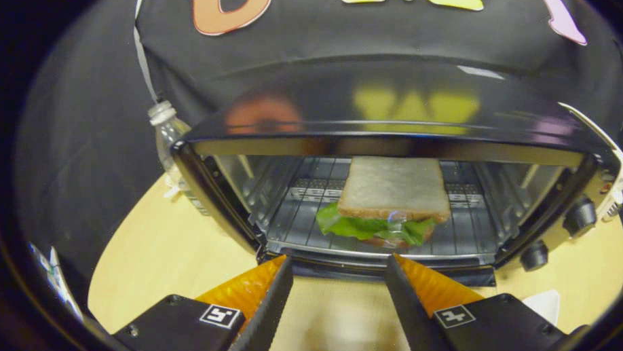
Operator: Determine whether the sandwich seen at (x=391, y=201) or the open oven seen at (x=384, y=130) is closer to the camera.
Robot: open oven
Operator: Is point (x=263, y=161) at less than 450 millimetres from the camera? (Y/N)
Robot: Y.
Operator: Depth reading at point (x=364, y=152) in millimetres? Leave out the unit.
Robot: 100
